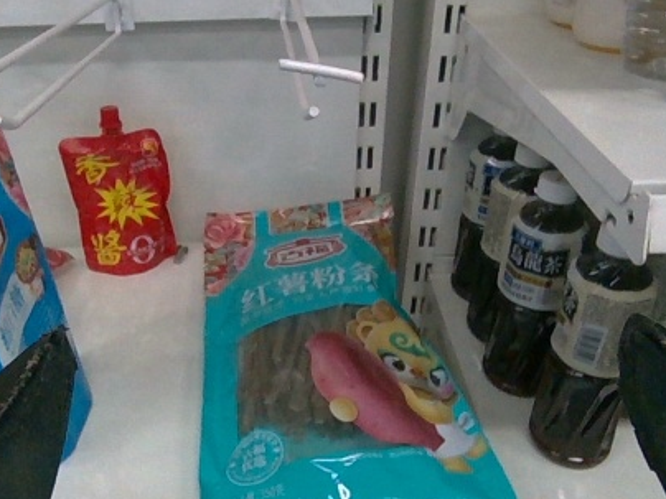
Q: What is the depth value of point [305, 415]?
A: 46.6 cm
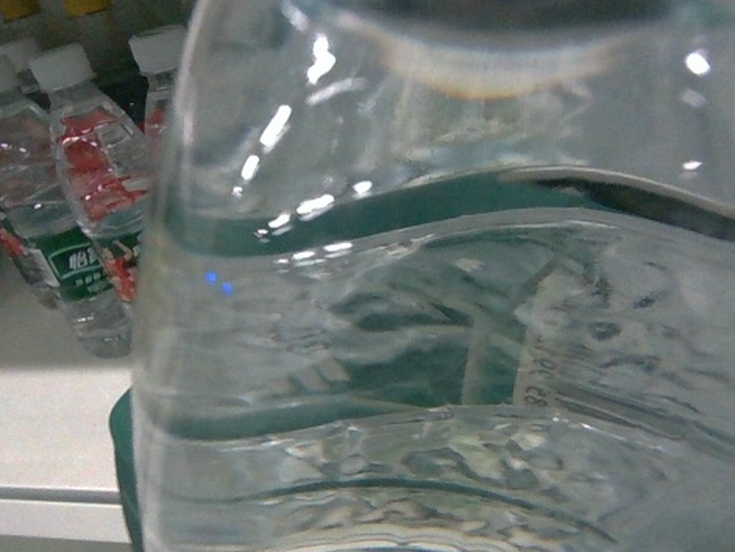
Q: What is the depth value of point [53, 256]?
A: 43.1 cm
